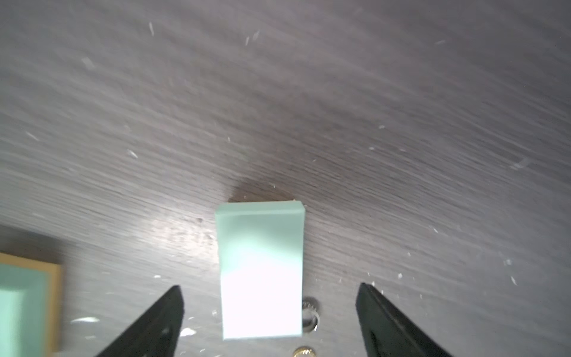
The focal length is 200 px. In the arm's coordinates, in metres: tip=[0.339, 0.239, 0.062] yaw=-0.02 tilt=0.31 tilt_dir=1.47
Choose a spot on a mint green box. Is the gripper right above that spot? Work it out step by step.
Mint green box: pixel (260, 228)
Where the gripper would land: (276, 265)
Offset right in the image ≈ -0.009 m
Offset up in the image ≈ 0.022 m
Image right, in the arm's axes = (cos(yaw), sin(yaw)) = (cos(-0.02), sin(-0.02)) = (1.000, -0.020)
Image up, in the arm's axes = (-sin(yaw), cos(yaw)) = (0.020, 1.000)
Move = offset right × image right + offset up × image up = -0.009 × (1.000, -0.020) + 0.022 × (0.020, 1.000) = (-0.009, 0.022) m
New position = tip + move = (0.339, 0.239) + (-0.009, 0.022) = (0.330, 0.261) m
Length of the move = √((-0.009)² + 0.022²) = 0.024 m
Lined up (within 0.02 m)? 0.024 ≥ 0.02, so no
